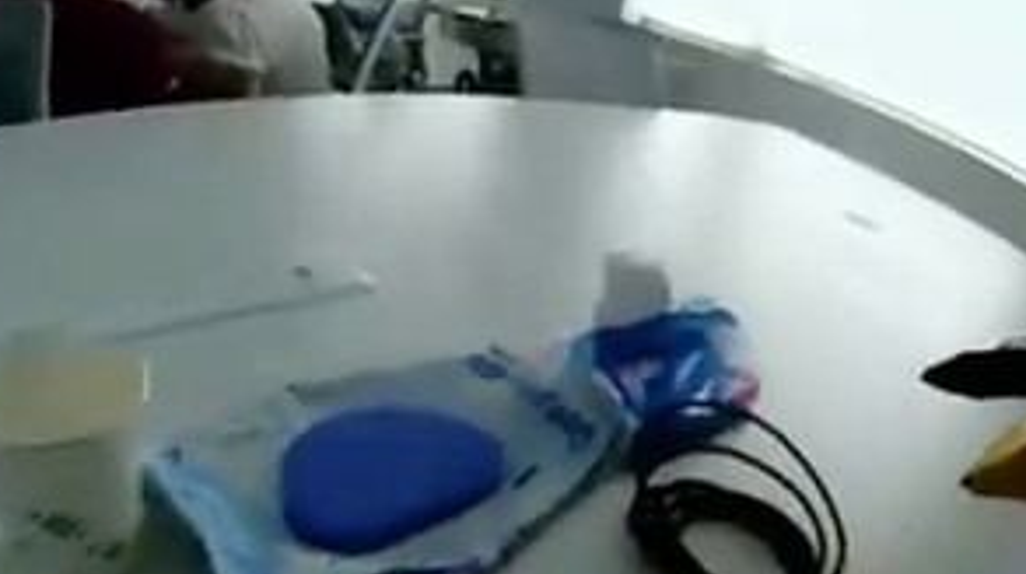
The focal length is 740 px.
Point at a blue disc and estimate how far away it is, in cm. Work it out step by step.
Pixel: (369, 474)
Edges: (281, 479), (502, 479)
Size in pixels = 502 - 281 = 221 px
Real size ≈ 9.6 cm
Distance from the camera = focal length × real size / size in pixels = 740 × 9.6 / 221 = 32.1 cm
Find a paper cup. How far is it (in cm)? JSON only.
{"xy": [75, 509], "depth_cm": 23.7}
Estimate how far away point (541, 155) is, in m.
0.746
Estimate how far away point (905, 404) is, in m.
0.422
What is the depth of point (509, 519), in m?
0.312
